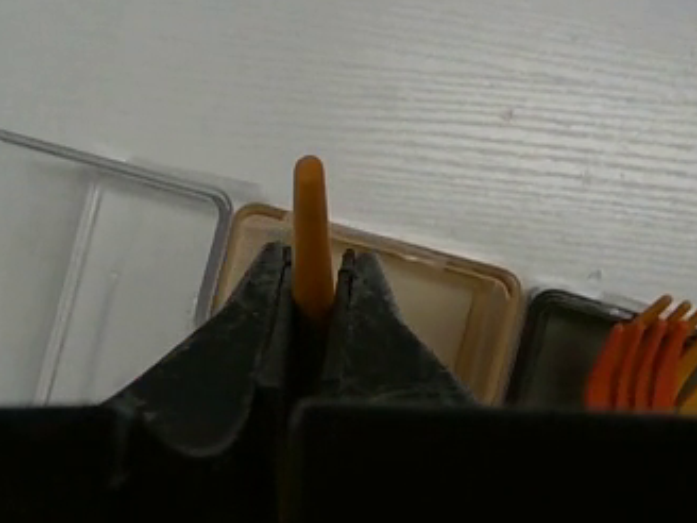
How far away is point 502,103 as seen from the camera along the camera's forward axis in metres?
0.281

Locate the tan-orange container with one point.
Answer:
(483,290)

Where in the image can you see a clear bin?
(43, 268)

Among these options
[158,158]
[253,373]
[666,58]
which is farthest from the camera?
[158,158]

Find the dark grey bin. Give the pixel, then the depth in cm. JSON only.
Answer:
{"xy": [555, 309], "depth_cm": 27.7}

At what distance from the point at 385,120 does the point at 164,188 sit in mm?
83

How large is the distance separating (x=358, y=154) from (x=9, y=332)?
0.146 meters

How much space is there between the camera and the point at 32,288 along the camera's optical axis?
0.311 meters

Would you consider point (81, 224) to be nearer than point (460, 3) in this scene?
No

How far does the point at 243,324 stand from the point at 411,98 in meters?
0.194

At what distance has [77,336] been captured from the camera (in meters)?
0.309

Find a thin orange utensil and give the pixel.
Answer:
(311, 207)

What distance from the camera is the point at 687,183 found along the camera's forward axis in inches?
10.72

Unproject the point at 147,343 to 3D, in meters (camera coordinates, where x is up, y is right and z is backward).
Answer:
(-0.029, -0.072, -0.305)

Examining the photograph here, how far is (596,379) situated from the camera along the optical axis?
0.215 m

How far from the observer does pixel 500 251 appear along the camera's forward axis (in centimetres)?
28.3

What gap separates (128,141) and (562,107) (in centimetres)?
15.5

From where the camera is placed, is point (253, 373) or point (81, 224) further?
point (81, 224)

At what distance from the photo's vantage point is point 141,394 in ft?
0.277

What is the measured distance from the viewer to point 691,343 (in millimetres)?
209

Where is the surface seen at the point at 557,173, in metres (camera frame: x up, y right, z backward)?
(0.030, 0.071, -0.279)
